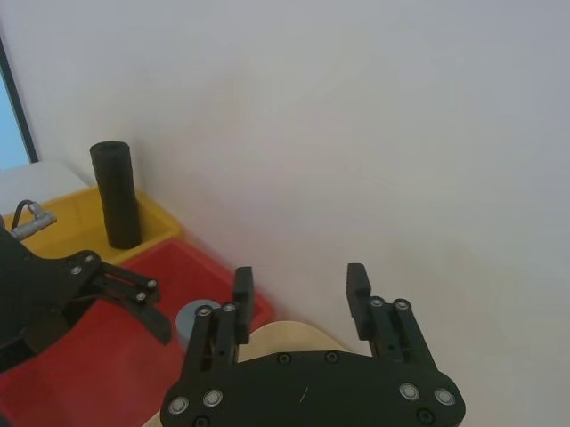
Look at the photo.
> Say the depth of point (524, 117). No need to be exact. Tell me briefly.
Depth: 182 millimetres.
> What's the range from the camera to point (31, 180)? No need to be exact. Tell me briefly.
641 millimetres or so.
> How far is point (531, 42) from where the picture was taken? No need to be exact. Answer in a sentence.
It's about 173 millimetres away.
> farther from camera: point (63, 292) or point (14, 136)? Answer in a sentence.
Point (14, 136) lies farther out.
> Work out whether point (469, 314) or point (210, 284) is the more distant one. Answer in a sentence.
Point (210, 284) is further.
